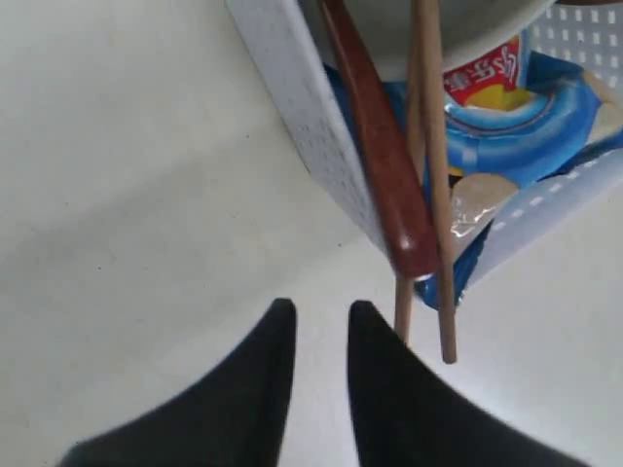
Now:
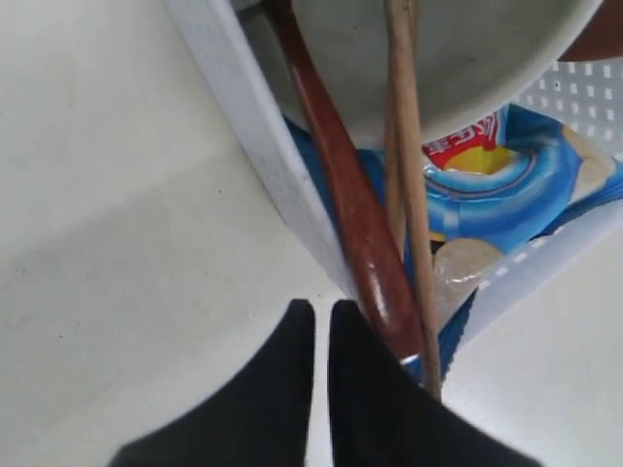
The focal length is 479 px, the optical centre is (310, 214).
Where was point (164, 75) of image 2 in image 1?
[195, 17]
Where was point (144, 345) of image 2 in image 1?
[172, 282]
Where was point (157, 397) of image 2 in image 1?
[183, 333]
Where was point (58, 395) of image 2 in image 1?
[93, 324]
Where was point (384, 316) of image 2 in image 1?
[402, 235]
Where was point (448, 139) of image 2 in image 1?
[469, 77]
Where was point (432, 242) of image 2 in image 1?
[450, 176]
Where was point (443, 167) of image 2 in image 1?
[463, 104]
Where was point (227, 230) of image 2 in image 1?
[251, 174]
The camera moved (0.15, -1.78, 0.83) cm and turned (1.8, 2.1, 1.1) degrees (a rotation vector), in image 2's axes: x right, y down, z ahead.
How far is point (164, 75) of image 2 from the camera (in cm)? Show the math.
In image 1: (195, 17)
Lens distortion: small
With the camera's turn undone = (195, 17) rotated by (-1.8, -2.1, -1.1) degrees = (174, 35)
Shift in y = 35 − 75 = -40 px
Pixels from centre = 35 − 214 = -179 px
Depth = (focal length × move down − pixels from centre × move ahead) ÷ shift = (479 × (-1.78) − (-179) × 0.83) ÷ (-40) = (-852.62 − (-148.57)) ÷ (-40) = -704.05 ÷ (-40) = 17.6 cm
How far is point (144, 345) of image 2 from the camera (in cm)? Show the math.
In image 1: (172, 282)
Lens distortion: small
With the camera's turn undone = (172, 282) rotated by (-1.8, -2.1, -1.1) degrees = (154, 301)
Shift in y = 301 − 345 = -44 px
Pixels from centre = 301 − 214 = 87 px
Depth = (focal length × move down − pixels from centre × move ahead) ÷ shift = (479 × (-1.78) − 87 × 0.83) ÷ (-44) = (-852.62 − 72.21) ÷ (-44) = -924.83 ÷ (-44) = 21.0 cm
